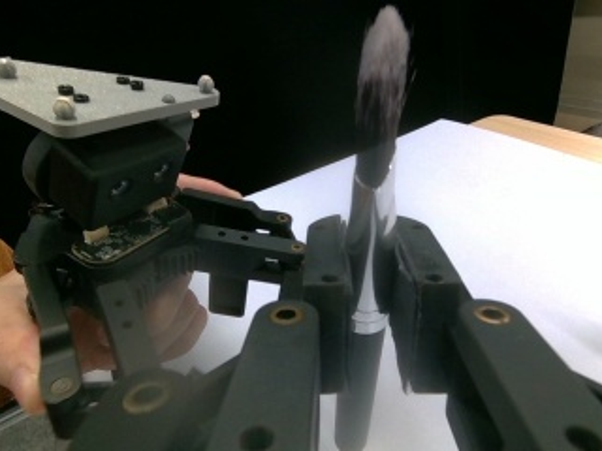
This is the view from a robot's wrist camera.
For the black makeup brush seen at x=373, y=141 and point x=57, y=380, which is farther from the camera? That's point x=57, y=380.
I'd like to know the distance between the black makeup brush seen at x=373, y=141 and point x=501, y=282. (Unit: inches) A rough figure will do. Estimated: 10 inches.
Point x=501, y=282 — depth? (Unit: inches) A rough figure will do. That's 11 inches.
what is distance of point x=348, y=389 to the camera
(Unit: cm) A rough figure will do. Its depth is about 10 centimeters.
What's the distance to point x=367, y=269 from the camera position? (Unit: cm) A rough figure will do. Roughly 9 centimeters.
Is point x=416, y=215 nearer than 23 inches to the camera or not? yes
